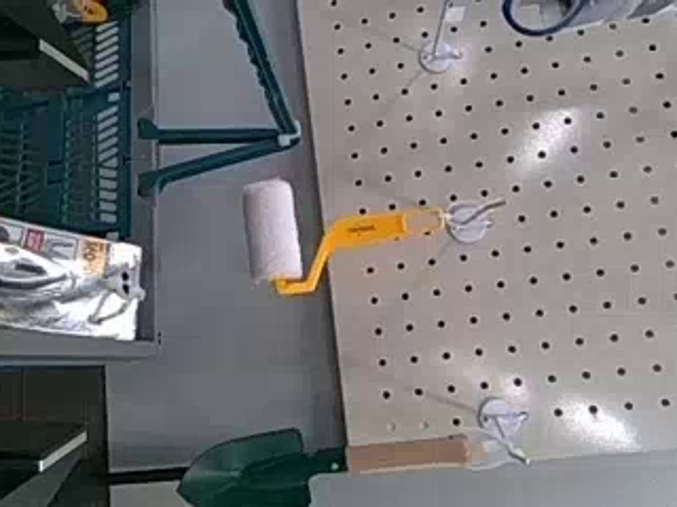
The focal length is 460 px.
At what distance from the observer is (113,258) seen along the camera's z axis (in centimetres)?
30.2

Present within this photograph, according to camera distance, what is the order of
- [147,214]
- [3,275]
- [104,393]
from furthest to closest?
[104,393] > [147,214] > [3,275]

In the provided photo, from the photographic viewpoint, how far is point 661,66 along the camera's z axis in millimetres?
443

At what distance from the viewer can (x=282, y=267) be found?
0.351 m

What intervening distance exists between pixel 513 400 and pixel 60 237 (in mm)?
382

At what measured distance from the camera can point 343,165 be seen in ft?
1.501

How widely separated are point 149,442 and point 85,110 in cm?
33.1

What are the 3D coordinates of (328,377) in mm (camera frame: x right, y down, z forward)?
(-10, 123, 455)

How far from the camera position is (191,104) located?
0.518m

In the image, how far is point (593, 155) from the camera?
0.435m

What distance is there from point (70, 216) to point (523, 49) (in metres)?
0.438

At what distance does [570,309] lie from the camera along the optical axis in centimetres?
42.1

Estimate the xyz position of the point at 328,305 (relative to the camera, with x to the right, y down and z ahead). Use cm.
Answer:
(-1.0, 5.3, 46.5)

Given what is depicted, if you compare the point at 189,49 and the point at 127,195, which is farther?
the point at 189,49

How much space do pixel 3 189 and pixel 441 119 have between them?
389mm

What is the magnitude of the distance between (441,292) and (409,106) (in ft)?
0.613

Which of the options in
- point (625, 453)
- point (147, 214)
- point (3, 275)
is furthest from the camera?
point (625, 453)

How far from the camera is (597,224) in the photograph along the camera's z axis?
0.426 m

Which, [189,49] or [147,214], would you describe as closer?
[147,214]

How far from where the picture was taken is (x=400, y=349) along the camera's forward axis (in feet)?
1.395

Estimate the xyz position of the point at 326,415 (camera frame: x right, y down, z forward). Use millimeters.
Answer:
(-12, 160, 450)

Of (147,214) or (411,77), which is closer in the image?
(147,214)

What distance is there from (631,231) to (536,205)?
0.083 m
